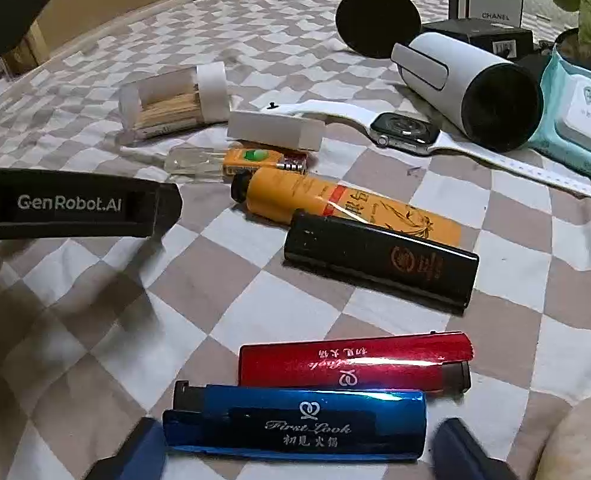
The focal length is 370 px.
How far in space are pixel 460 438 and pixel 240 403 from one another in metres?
0.065

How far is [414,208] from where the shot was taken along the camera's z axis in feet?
0.564

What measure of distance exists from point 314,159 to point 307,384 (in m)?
0.145

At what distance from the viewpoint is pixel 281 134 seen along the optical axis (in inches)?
8.21

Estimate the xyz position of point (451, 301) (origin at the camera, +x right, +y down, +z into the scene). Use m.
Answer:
(0.061, 0.022, 0.134)

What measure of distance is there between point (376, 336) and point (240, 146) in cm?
15.4

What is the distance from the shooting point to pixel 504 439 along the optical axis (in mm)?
94

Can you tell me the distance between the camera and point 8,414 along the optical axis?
10.2cm

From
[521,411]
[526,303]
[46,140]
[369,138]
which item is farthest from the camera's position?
[46,140]

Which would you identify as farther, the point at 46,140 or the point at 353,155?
the point at 46,140

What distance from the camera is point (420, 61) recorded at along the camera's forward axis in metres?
0.259

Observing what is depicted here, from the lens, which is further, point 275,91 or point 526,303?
point 275,91

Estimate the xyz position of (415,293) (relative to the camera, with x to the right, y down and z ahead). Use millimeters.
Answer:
(47, 20, 139)

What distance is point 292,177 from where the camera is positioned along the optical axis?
0.582ft

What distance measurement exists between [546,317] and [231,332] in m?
0.130

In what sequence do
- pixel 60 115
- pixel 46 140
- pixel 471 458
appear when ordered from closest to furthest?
1. pixel 471 458
2. pixel 46 140
3. pixel 60 115

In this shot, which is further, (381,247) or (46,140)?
(46,140)

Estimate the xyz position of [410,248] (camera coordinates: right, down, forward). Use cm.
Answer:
(4.5, 0.2, 14.1)

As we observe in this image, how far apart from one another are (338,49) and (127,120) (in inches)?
10.87

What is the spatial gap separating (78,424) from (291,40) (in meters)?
0.487

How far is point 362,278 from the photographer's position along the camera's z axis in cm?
14.8

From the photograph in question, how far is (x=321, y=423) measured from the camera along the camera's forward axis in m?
0.096

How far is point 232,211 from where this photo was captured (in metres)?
0.188
